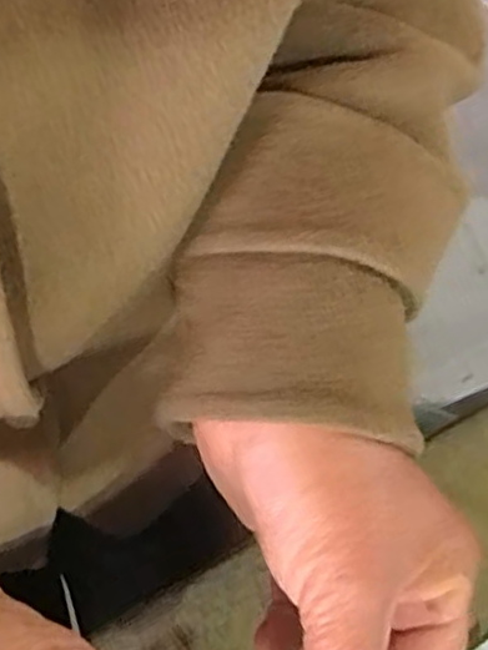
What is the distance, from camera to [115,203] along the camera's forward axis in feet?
0.706

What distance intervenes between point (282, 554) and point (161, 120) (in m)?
0.123

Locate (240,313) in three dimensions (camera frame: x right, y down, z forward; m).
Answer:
(-0.001, -0.003, 0.230)

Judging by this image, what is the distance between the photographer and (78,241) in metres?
0.219

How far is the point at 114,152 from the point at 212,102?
0.029 m

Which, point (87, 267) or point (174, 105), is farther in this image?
point (87, 267)

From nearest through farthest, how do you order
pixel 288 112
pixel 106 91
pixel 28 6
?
pixel 28 6
pixel 106 91
pixel 288 112

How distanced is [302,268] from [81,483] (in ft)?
0.722

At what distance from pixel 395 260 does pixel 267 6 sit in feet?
0.270

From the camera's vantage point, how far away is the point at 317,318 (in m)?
0.220

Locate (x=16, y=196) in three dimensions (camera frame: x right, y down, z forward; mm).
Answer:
(-62, -35, 207)

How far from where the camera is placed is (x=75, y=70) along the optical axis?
190 mm

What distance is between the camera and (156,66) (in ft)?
0.634

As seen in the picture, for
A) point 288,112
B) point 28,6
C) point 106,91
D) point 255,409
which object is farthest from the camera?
point 288,112

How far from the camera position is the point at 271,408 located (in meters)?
0.216

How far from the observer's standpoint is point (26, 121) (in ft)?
0.636

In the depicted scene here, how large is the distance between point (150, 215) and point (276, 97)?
5.8 cm

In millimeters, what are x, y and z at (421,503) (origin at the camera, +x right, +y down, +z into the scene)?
(51, 52, 230)

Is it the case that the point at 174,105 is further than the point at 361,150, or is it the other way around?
the point at 361,150

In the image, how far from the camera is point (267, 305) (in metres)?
0.226

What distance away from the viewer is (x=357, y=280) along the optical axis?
227 mm

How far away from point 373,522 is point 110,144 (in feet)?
0.412

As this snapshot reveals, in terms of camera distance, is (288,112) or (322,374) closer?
(322,374)
